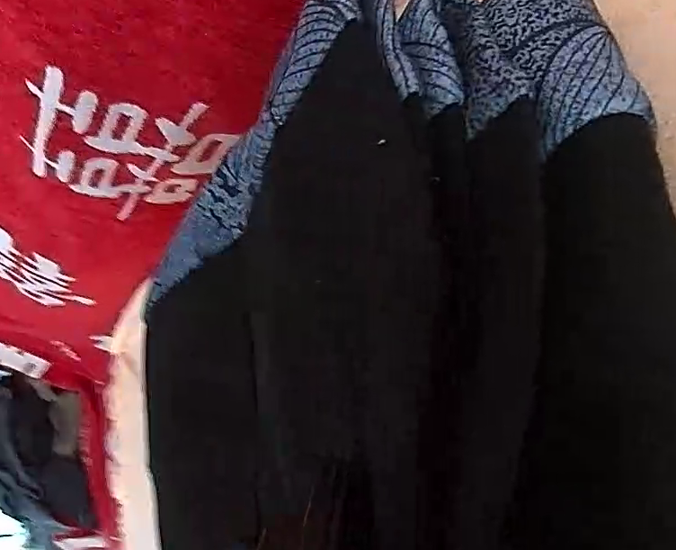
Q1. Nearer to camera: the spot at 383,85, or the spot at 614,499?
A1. spot at 614,499

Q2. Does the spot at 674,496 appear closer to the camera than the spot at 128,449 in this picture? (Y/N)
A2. Y

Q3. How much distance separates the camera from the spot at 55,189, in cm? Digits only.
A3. 37.3

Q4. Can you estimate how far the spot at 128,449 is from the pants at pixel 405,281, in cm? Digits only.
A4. 74.7

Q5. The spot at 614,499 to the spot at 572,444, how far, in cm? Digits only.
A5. 1.3

